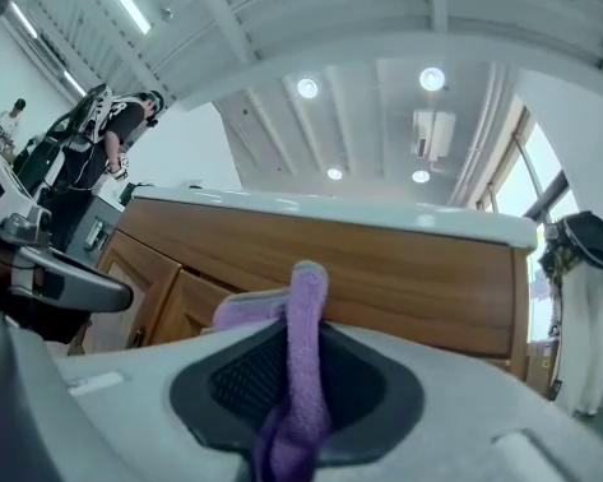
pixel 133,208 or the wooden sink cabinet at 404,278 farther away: pixel 133,208
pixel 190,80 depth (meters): 2.13
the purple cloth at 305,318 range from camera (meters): 0.10
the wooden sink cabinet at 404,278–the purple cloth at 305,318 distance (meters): 0.07
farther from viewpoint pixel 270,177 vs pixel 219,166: pixel 270,177
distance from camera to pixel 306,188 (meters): 7.49
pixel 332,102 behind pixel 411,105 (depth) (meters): 0.72
